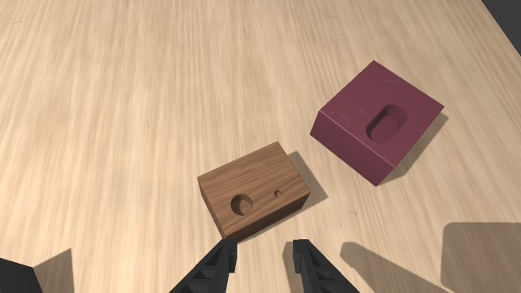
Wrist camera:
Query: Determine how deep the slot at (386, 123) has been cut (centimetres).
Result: 1.4 centimetres.
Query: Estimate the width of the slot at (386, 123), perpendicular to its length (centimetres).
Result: 1.9 centimetres.
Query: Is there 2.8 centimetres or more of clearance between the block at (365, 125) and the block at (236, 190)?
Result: Yes.
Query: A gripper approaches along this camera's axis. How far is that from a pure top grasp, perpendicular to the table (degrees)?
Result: 30 degrees.
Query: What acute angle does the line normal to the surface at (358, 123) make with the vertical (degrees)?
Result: 0 degrees.
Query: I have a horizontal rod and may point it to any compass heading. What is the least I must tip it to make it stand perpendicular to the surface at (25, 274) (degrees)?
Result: 0 degrees.
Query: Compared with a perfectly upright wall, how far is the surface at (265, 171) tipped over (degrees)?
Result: 90 degrees.
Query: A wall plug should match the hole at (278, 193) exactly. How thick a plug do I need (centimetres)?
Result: 0.5 centimetres.
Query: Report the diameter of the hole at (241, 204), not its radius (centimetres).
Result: 1.4 centimetres.
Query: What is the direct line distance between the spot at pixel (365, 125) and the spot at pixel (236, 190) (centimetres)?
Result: 10.6 centimetres.
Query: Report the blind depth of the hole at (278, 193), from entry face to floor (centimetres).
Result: 0.3 centimetres.
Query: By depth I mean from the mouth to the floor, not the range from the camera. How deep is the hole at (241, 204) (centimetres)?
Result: 1.0 centimetres.
